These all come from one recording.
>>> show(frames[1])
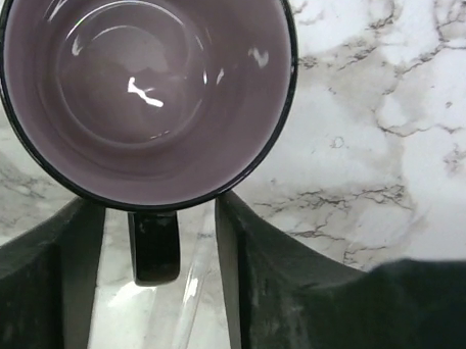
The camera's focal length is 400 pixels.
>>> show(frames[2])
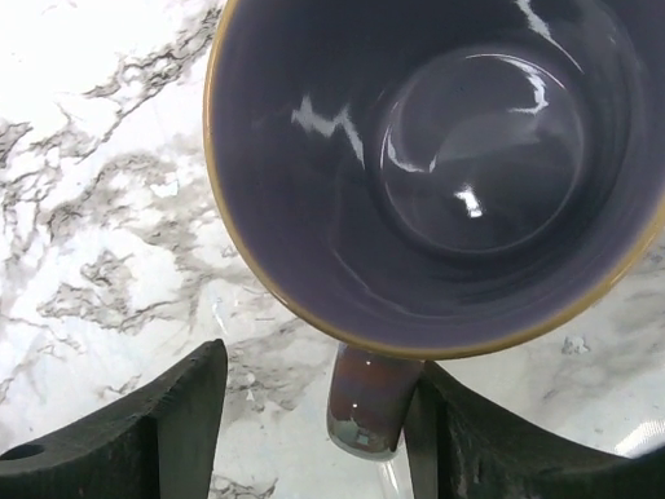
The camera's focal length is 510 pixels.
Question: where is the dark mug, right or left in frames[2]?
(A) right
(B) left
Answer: A

